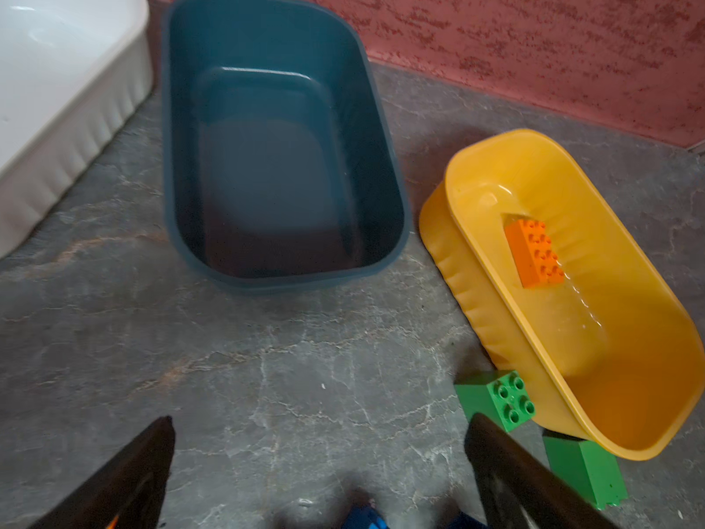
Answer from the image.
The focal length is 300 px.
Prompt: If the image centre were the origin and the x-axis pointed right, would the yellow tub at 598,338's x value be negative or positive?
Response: positive

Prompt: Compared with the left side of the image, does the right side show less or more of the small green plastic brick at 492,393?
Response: more

